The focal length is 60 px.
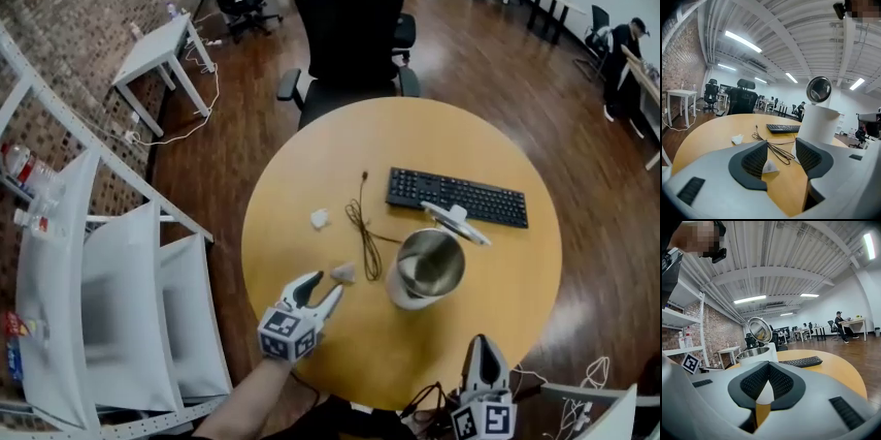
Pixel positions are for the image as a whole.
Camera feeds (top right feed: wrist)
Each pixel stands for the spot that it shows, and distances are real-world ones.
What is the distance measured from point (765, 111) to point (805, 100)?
2.770 meters

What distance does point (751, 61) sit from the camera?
9.764 feet

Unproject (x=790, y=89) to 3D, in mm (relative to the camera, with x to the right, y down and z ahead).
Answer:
(1367, -1436, 4473)

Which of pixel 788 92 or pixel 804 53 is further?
pixel 788 92

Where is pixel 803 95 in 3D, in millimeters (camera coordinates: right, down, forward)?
(2121, -934, 3896)

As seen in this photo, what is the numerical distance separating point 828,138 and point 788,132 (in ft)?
0.985

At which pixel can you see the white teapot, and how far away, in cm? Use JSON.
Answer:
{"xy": [817, 123], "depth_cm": 15.2}

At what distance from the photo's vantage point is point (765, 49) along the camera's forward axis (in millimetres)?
2040

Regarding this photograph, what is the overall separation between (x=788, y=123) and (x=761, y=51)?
10.127 ft

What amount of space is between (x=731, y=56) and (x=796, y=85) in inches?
170.96

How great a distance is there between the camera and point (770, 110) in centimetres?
498.6

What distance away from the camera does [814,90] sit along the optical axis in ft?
0.733

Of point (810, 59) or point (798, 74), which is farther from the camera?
point (798, 74)

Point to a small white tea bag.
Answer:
(769,166)

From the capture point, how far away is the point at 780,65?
118.95 inches

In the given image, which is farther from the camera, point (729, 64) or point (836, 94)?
point (729, 64)

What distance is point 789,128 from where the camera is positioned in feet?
1.457

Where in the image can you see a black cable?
(772, 145)

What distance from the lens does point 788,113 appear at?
4633 mm

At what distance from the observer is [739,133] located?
0.318 m
